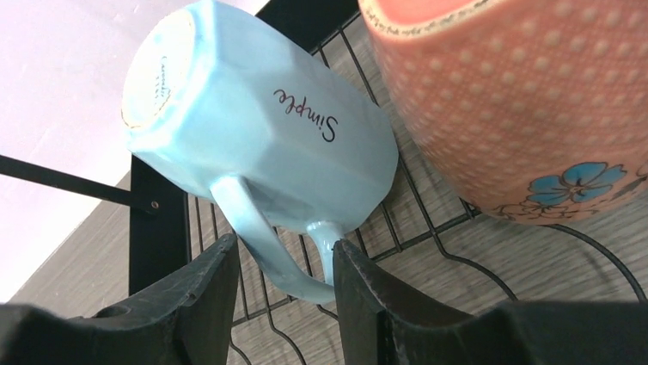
(1) Stretching a string straight from the camera to each, which of the light blue cup or the pink mug needs more string?
Solution: the light blue cup
(2) In a photo editor, should I drag the pink mug right or left to bring it horizontally closer to the light blue cup?
Solution: left
(3) With x increasing to the right across the image, is the x-coordinate of the pink mug greater than that of the light blue cup?
Solution: yes
(4) Would it be incorrect to say the light blue cup sits farther from the lens than the pink mug?
Solution: no
